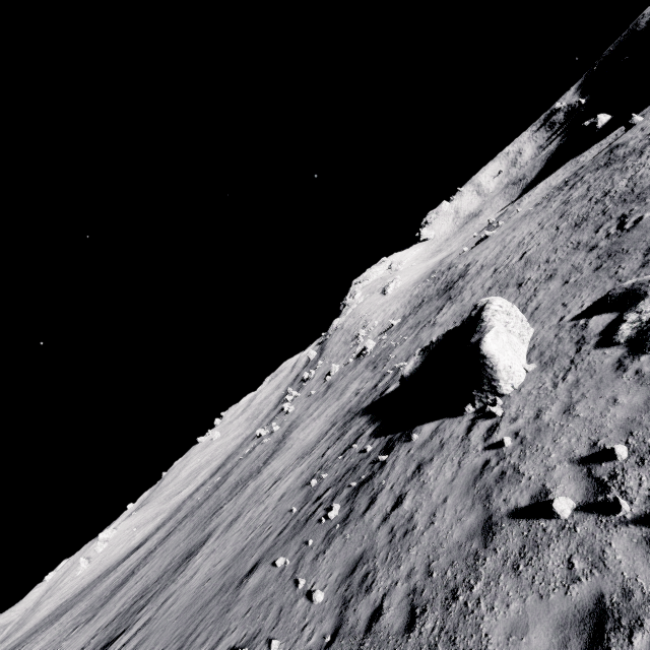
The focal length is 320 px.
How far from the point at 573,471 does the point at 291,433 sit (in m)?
33.6

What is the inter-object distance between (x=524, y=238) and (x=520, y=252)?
512cm

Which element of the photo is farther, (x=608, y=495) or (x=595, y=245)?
(x=595, y=245)

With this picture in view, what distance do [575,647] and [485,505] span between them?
3.03 metres

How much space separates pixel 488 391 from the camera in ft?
34.8

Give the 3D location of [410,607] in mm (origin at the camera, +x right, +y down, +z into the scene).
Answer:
(1645, 5422, 6230)

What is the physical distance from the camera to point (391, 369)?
2825cm

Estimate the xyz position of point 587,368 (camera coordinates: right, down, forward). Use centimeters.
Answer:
(683, 112, 845)

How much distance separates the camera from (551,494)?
6.07 metres

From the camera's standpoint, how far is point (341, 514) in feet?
38.2

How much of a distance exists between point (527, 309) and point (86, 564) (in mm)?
95380

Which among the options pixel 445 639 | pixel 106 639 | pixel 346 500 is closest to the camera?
pixel 445 639

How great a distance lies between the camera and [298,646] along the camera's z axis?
7570 mm

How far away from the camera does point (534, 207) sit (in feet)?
149

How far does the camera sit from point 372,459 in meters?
14.0

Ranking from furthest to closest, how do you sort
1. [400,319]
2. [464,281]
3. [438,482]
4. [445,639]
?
[400,319]
[464,281]
[438,482]
[445,639]

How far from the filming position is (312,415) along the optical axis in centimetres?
3722

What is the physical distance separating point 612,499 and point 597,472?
642 mm

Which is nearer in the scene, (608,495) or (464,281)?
(608,495)

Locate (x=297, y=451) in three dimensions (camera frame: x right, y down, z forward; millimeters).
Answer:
(-2349, 10632, 27328)

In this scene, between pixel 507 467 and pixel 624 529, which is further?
pixel 507 467

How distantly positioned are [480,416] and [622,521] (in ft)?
18.1

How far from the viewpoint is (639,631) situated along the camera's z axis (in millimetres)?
3740
